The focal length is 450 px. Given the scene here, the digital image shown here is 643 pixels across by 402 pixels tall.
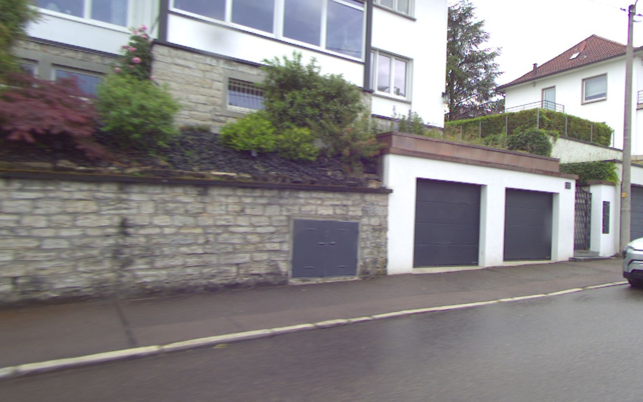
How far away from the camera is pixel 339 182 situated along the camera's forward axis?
30.2 feet

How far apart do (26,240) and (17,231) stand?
0.16 m

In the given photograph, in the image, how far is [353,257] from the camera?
9437 mm

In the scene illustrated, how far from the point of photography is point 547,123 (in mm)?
18202

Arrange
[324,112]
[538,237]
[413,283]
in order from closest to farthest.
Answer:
[413,283]
[324,112]
[538,237]

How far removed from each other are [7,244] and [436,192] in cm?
855

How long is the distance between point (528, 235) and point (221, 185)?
926 centimetres

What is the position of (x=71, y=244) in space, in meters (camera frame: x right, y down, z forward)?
(-3.74, 0.63, 6.98)

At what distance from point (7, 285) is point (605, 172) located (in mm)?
16330

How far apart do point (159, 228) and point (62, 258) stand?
140cm

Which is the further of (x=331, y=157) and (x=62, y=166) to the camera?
(x=331, y=157)

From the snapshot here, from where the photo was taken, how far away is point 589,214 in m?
14.4

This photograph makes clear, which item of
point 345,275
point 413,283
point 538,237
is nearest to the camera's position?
point 413,283

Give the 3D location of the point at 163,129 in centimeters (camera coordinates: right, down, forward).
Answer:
(-278, -122, 811)

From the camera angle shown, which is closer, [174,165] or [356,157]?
[174,165]

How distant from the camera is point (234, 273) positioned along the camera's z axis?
8145 mm

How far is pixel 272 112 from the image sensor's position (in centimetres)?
1066

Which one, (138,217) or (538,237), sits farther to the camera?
(538,237)

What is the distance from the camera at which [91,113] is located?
7620 millimetres

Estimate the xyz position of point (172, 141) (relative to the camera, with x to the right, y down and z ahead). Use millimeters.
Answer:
(-2803, -1076, 8711)

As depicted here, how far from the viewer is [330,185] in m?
9.10

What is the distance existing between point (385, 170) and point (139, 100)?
509cm

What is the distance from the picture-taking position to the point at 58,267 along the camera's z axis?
6.89 m
